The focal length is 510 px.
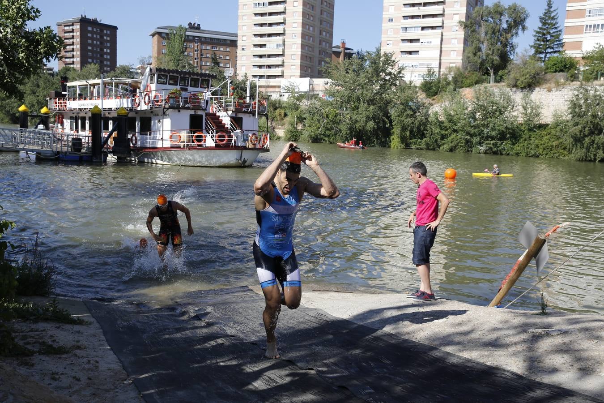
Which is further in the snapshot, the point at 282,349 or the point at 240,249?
the point at 240,249

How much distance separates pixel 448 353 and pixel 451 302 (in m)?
1.95

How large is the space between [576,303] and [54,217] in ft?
44.3

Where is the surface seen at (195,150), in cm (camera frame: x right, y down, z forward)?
(-616, -295, 2948)

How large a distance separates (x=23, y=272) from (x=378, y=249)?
776cm

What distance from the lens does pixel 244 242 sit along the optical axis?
12.7m

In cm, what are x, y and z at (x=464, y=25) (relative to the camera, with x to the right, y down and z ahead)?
(2247, -2439, 7044)

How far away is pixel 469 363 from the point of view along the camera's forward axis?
4.93 metres

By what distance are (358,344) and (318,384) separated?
3.72 feet

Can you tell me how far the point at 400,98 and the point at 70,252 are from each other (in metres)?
55.2

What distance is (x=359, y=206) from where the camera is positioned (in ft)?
62.1

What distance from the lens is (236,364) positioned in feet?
16.1

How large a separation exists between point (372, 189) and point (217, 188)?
23.3 feet

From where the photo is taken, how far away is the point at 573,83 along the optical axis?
55.8m

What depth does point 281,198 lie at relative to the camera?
203 inches

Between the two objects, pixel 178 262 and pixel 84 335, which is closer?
pixel 84 335

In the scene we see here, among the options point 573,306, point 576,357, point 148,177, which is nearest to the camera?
point 576,357

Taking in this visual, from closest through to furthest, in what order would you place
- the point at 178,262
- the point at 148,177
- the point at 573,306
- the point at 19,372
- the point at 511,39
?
the point at 19,372 → the point at 573,306 → the point at 178,262 → the point at 148,177 → the point at 511,39

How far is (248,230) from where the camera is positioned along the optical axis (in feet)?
46.3

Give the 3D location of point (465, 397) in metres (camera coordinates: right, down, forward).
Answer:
(1.36, 1.64, 4.25)

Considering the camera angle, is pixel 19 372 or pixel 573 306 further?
pixel 573 306

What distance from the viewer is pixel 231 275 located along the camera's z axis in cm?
996

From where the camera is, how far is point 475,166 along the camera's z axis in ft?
126
